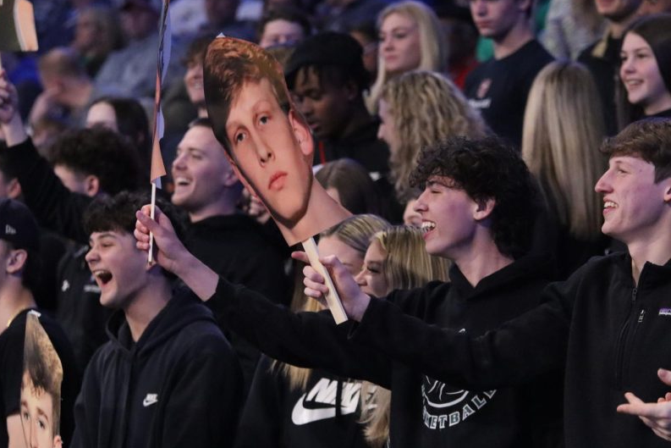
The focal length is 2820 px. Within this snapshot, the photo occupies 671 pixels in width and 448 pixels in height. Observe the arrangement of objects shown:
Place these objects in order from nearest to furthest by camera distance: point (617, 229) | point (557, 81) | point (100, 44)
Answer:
point (617, 229), point (557, 81), point (100, 44)

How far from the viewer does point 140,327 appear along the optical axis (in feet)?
34.5

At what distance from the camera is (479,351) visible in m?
7.83

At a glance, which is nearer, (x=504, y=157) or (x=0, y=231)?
(x=504, y=157)

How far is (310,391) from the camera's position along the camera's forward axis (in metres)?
9.83

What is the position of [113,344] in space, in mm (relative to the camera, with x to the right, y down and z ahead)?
(-823, 446, 10482)

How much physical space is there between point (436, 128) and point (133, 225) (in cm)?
196

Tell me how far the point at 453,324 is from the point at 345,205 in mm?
2863

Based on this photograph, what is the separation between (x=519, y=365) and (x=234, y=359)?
8.02 ft

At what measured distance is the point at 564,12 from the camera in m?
16.6

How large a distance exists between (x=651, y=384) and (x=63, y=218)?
5682 millimetres

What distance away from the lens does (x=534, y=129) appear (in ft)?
38.0

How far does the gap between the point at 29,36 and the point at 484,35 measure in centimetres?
435

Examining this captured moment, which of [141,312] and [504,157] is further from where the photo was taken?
[141,312]

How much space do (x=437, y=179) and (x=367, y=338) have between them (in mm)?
1107

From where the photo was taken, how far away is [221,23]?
21.1 metres

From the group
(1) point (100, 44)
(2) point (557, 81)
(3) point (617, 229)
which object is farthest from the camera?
(1) point (100, 44)

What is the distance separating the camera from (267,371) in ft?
33.4

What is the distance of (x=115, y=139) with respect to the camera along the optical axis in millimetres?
13722

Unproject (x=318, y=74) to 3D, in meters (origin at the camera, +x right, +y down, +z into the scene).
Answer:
(-0.08, -0.71, 13.41)

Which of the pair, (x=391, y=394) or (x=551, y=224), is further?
(x=551, y=224)

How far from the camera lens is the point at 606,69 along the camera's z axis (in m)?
13.8

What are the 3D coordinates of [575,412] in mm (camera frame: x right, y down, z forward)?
(633, 497, 7436)
